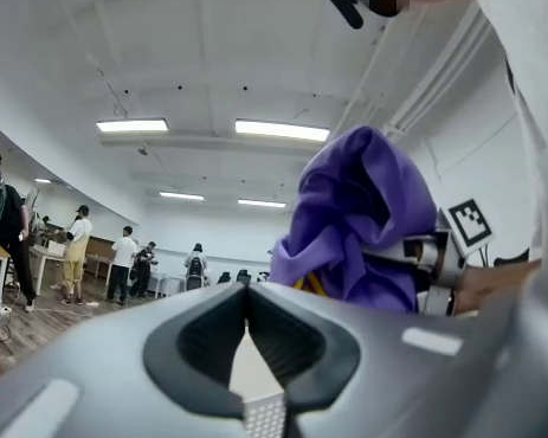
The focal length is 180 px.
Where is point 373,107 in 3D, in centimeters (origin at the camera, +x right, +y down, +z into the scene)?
(145.6, -148.9, 211.4)

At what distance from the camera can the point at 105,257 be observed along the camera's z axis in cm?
400.1

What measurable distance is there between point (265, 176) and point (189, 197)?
6.335 feet

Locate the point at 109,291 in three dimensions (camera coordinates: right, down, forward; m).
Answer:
(-3.438, 1.754, 2.804)

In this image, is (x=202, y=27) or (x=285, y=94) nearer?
(x=202, y=27)

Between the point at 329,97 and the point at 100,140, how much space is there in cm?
460.6

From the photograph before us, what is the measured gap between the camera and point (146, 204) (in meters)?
4.745

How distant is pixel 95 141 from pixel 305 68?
4.239m

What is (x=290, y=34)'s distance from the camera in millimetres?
1461

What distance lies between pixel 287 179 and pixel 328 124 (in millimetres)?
1715

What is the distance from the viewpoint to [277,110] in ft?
8.453

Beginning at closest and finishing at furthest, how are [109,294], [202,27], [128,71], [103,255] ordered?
[202,27] → [128,71] → [109,294] → [103,255]

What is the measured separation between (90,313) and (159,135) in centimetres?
341.2

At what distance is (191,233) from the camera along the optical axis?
486.1 cm

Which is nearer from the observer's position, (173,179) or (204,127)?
(204,127)

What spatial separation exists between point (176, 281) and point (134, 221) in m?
2.142

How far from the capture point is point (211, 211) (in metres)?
5.134

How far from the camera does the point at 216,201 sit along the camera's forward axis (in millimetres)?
4970

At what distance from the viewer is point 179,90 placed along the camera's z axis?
202.7 centimetres

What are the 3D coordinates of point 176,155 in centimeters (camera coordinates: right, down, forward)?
(-210.5, -137.0, 335.2)

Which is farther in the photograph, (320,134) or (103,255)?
(103,255)

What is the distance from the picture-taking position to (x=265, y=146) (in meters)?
3.191

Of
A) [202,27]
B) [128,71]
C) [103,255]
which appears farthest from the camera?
[103,255]
